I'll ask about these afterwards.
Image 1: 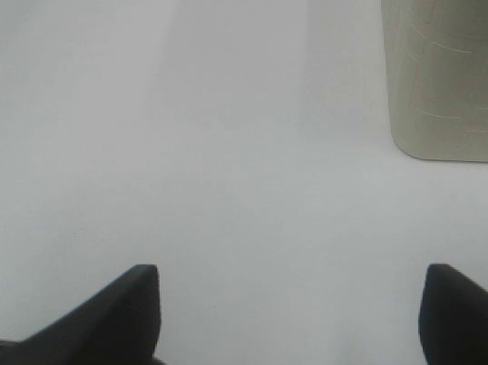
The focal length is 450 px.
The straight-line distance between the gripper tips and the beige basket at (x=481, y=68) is 256 mm.
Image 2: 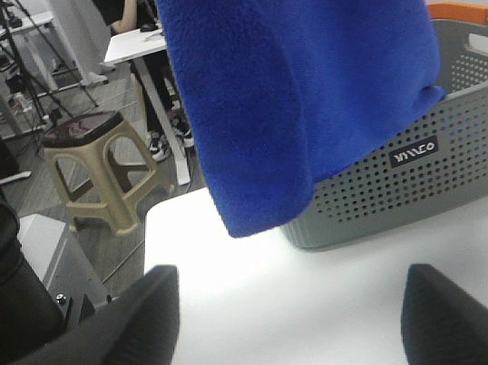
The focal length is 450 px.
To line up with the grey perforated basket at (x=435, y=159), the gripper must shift right.
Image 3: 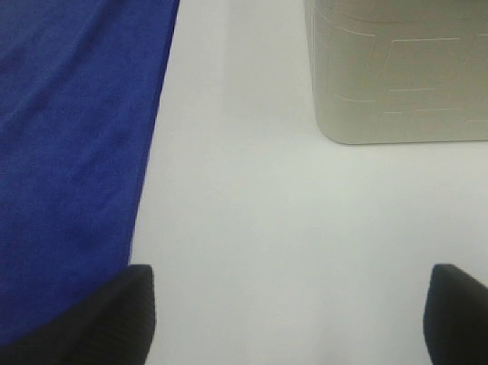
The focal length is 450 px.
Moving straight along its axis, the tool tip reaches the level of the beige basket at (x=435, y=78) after 243 mm.
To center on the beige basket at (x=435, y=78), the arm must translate right.
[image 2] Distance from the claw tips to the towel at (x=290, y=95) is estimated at 115 mm.
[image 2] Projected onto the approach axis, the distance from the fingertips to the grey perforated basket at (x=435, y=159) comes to 370 mm.
